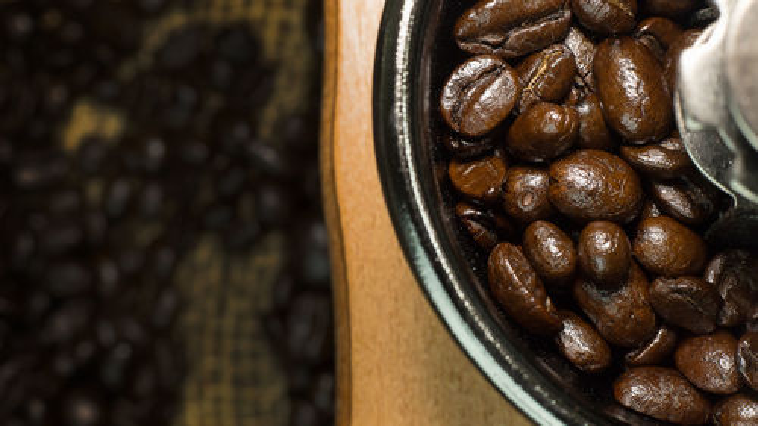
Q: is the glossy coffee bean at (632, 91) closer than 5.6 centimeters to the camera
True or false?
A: false
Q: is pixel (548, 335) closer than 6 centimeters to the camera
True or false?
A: false
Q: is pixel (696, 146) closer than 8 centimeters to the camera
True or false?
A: false
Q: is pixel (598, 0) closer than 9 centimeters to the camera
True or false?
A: false
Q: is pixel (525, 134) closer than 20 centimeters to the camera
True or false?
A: true
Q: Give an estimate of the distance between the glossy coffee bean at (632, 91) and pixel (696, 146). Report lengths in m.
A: 0.010 meters
